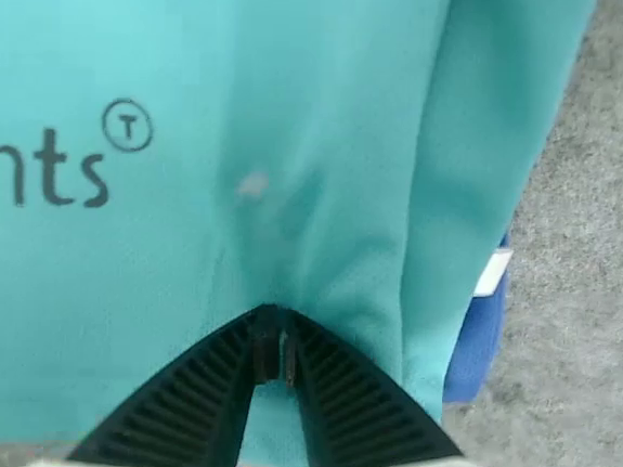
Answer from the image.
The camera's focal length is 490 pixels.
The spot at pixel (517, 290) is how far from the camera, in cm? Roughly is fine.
19 centimeters.
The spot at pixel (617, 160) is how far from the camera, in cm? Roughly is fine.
17 centimeters.
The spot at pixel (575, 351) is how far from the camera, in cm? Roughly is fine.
20 centimeters.
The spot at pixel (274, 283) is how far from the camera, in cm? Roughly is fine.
13 centimeters.
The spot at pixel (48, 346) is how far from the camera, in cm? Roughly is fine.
12 centimeters.
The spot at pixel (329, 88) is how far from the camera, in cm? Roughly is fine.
11 centimeters.
